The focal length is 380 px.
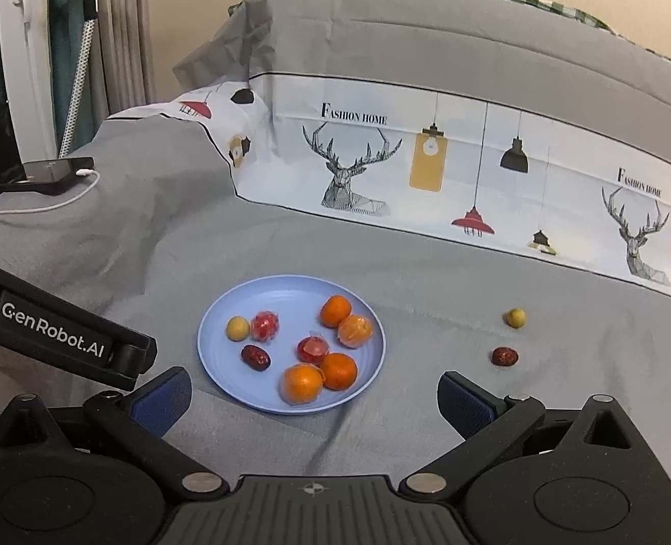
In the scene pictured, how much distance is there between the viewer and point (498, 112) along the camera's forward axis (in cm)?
62.6

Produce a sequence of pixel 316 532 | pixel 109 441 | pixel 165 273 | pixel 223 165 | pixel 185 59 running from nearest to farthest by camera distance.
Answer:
pixel 316 532 → pixel 109 441 → pixel 165 273 → pixel 223 165 → pixel 185 59

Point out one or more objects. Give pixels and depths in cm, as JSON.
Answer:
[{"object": "red date", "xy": [503, 355], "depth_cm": 39.6}, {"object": "small yellow-green fruit", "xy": [514, 318], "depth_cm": 44.7}]

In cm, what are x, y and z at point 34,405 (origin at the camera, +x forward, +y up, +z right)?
(6.8, -3.3, -7.4)

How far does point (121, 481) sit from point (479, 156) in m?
0.726

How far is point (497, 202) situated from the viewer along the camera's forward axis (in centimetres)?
65.8

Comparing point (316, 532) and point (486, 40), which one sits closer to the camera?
point (316, 532)

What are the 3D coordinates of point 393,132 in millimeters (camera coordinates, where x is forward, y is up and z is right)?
(685, 267, 111)

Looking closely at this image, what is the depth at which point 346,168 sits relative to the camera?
71.1cm

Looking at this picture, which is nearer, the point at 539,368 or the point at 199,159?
the point at 539,368

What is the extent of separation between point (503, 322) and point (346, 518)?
467 millimetres

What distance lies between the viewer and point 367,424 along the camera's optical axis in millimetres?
332

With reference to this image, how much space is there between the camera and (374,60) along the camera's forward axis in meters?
0.641

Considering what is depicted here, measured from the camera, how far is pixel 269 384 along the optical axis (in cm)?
36.1

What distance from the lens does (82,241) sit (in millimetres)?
349

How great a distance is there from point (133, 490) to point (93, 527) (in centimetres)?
1.1

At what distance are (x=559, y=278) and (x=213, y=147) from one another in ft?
1.982

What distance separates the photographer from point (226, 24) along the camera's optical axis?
2.297ft
